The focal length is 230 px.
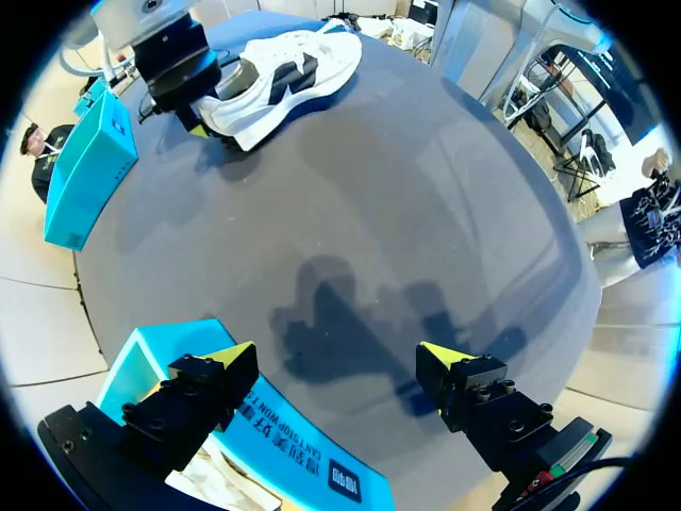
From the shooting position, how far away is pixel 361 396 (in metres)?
0.249

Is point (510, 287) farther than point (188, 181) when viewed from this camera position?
No

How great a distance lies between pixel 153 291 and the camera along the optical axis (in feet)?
0.874

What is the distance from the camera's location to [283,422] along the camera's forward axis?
0.202 meters

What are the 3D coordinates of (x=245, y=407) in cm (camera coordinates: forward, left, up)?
(17.4, 9.2, -14.5)

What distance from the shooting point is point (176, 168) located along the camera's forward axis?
29.9 cm

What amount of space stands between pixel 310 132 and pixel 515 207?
36.5 centimetres

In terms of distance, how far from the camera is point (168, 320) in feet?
0.854

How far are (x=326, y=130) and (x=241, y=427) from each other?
39.0cm

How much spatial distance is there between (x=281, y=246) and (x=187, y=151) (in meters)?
0.269

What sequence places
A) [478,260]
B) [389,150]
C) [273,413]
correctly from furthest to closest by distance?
[389,150] → [478,260] → [273,413]

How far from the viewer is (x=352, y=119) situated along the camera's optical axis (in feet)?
1.018

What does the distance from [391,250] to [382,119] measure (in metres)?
0.220

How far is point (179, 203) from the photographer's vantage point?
288mm

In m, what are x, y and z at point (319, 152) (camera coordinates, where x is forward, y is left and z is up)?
(0.300, 0.027, 0.156)

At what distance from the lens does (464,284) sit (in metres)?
0.272

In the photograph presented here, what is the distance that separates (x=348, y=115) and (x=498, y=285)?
0.354 m

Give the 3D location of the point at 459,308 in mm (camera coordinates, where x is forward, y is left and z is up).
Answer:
(267, -162, -64)

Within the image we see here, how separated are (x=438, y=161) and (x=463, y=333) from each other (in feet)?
0.843

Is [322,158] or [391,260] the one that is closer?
[391,260]

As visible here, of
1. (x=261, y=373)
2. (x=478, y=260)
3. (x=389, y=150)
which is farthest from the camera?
(x=389, y=150)

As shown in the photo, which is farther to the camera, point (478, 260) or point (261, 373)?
point (478, 260)

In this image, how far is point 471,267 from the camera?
10.85 inches
